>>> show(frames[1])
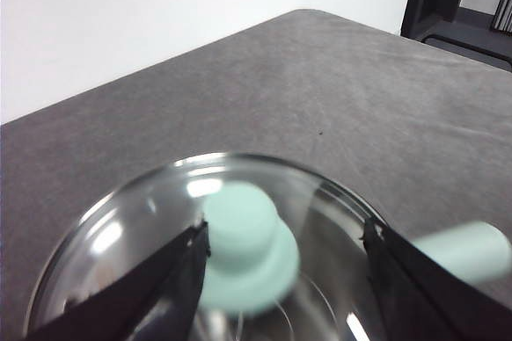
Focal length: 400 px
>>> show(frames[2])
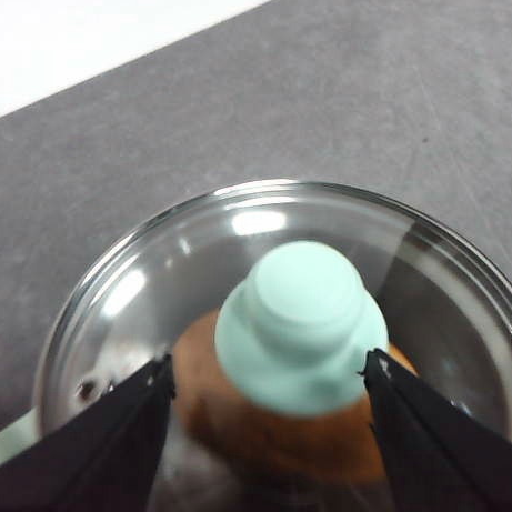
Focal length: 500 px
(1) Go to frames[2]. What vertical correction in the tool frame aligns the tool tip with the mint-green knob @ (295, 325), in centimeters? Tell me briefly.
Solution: Move 1.0 cm up.
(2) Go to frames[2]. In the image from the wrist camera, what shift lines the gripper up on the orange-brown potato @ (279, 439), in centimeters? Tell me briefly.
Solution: I'd say 0.1 cm to the right and 3.2 cm down.
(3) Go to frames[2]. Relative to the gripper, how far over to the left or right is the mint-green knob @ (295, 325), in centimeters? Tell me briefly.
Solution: Estimate: 0.5 cm to the right.
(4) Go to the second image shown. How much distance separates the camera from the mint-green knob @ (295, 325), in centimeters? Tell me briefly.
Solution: About 12.3 cm from the camera.
